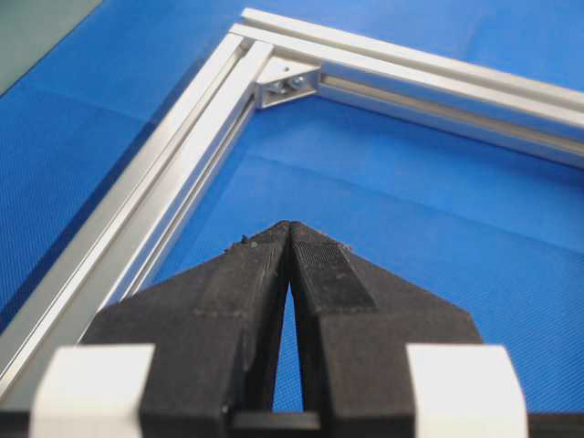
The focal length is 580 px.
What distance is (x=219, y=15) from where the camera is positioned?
385 mm

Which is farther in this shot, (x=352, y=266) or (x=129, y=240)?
(x=129, y=240)

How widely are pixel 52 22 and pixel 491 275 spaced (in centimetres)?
29.7

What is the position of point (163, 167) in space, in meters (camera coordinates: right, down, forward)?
(-0.054, -0.022, 0.265)

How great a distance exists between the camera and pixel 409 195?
29.4 cm

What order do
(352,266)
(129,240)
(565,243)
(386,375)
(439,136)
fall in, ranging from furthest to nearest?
(439,136) → (565,243) → (129,240) → (352,266) → (386,375)

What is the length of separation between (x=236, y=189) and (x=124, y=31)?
0.496ft

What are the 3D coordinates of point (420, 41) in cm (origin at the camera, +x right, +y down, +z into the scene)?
(9.1, -11.5, 38.3)

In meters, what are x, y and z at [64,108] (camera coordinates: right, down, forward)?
(-0.119, -0.059, 0.318)

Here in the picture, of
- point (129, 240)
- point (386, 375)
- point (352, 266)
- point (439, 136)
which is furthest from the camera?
point (439, 136)

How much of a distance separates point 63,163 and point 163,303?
0.234 meters

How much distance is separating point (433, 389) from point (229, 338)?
0.97 inches

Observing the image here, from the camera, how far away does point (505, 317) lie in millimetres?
254

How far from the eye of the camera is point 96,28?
0.367 m

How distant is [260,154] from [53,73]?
135 mm

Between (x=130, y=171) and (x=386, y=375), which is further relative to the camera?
(x=130, y=171)

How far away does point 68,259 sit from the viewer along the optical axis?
0.224 m

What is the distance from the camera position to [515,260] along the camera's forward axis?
27.4 cm

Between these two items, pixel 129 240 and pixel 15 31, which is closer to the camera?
pixel 129 240

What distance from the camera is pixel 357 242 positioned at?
273 millimetres

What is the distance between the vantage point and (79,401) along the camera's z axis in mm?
62

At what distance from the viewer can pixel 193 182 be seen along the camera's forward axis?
267 millimetres
